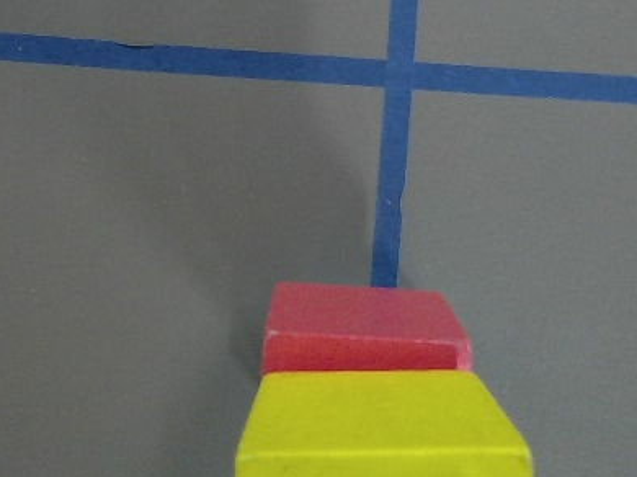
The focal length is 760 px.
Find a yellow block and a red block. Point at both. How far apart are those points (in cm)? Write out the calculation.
Yellow block: pixel (383, 451), depth ≈ 14.6 cm
Red block: pixel (365, 329), depth ≈ 20.1 cm
Difference in the image plane ≈ 0.9 cm
Depth difference = 20.1 − 14.6 = 5.5 cm
Distance = √(difference in the image plane² + depth difference²) = √(0.9² + 5.5²) = 5.6 cm
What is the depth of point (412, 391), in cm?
17.2
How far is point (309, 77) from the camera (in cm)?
27.3
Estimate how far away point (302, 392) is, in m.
0.172
